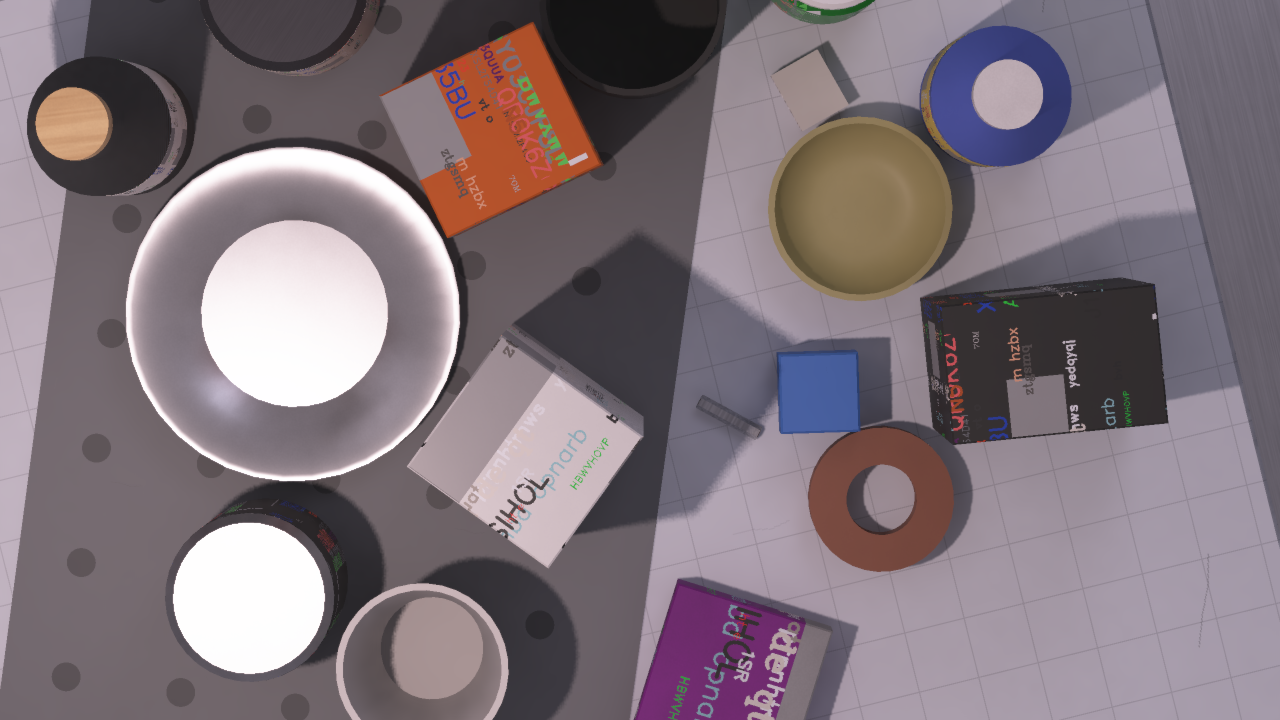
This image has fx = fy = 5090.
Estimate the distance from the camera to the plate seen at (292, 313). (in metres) 2.32 metres
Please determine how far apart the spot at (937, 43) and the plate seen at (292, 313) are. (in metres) 0.32 metres
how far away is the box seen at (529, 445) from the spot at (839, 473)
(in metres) 0.22 metres
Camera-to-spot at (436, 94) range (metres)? 2.20 metres
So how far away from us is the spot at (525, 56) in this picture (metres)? 2.20 metres
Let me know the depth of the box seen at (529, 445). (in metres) 2.14 metres
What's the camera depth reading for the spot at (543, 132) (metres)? 2.20 metres
